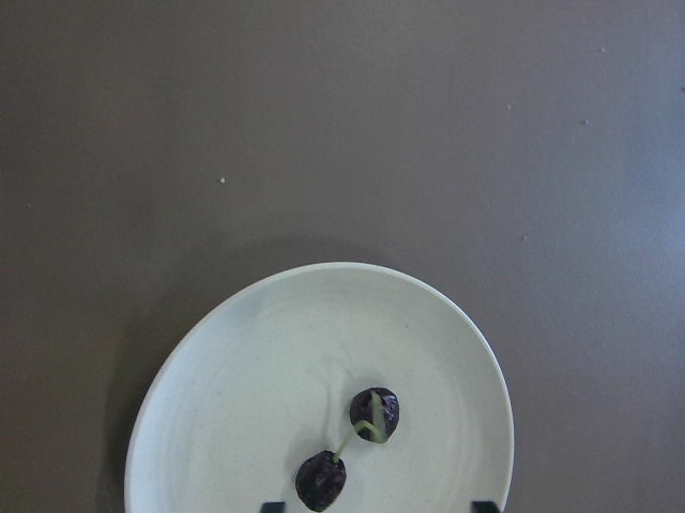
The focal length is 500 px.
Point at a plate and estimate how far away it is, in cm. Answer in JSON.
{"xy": [253, 392], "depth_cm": 26.5}
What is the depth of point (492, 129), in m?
0.322
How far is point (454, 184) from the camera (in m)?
0.312
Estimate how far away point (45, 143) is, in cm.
24.9
